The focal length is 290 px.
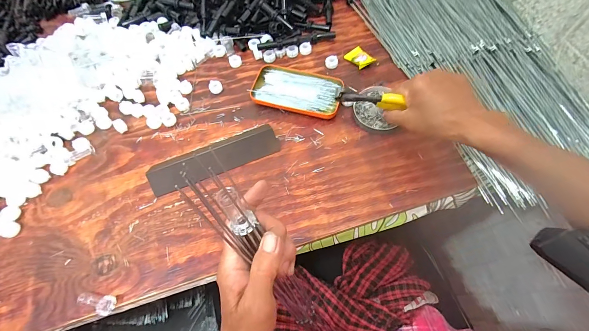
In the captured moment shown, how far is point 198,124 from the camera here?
48.2cm

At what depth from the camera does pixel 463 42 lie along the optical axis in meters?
0.49

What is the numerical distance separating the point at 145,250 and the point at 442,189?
0.42m

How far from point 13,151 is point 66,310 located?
0.27 metres

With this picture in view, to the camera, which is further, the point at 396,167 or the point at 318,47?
the point at 318,47

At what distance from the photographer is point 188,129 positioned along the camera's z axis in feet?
1.57

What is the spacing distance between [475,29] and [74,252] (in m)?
0.71

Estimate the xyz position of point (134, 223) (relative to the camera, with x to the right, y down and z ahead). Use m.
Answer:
(-0.228, 0.083, 0.417)

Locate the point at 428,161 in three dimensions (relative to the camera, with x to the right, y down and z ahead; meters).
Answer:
(0.199, -0.006, 0.426)

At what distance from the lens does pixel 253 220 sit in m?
0.25

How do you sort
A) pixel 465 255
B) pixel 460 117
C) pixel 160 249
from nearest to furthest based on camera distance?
pixel 460 117
pixel 160 249
pixel 465 255

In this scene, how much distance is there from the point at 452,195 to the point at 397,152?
9.5 centimetres

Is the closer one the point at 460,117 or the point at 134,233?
the point at 460,117

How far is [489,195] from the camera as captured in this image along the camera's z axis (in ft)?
1.32

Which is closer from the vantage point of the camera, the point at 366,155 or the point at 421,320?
the point at 366,155

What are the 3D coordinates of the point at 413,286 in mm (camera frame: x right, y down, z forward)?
(208, 211, 502)

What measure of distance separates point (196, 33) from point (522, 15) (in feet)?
1.88

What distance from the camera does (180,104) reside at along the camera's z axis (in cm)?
49.3

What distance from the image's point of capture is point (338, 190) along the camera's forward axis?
415 millimetres

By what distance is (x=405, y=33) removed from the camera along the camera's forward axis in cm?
52.1

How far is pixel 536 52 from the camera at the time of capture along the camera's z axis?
0.45 meters

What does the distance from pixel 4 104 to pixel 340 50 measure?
1.844 feet

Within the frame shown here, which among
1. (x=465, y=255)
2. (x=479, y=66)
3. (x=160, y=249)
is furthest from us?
(x=465, y=255)
